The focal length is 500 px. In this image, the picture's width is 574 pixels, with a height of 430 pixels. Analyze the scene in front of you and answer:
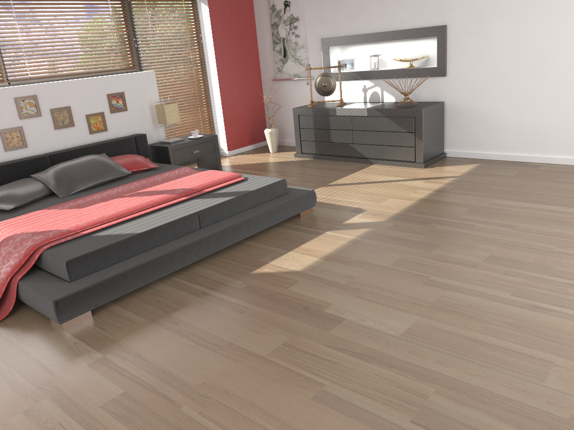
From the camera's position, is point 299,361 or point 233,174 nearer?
point 299,361

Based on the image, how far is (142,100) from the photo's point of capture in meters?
5.49

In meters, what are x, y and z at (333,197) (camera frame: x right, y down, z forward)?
(0.42, -0.16, 4.43)

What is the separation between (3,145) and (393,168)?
3763mm

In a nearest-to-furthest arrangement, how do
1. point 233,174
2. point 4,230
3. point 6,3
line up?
point 4,230, point 233,174, point 6,3

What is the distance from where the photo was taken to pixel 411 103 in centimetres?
540

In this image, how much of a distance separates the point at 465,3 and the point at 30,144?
441 cm

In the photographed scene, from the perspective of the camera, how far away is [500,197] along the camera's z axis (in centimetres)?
399

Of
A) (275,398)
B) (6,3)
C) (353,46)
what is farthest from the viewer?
(353,46)

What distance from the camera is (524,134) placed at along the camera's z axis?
16.1 feet

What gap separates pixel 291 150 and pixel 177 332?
4.46 metres

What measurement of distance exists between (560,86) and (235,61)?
3849mm

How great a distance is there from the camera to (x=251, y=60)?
676cm

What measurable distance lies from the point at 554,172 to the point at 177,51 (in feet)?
14.3

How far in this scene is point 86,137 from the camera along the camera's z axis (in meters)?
5.07

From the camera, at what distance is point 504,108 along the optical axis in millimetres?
4959

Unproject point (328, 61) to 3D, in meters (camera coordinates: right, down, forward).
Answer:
(0.51, -1.90, 6.12)

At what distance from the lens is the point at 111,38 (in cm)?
542

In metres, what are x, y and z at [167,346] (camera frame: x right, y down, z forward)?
(-0.57, 0.63, 2.38)

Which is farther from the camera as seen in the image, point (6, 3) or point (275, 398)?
point (6, 3)

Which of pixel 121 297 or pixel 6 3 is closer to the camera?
pixel 121 297

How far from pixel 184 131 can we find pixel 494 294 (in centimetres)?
467

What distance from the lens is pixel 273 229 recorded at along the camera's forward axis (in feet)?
12.4
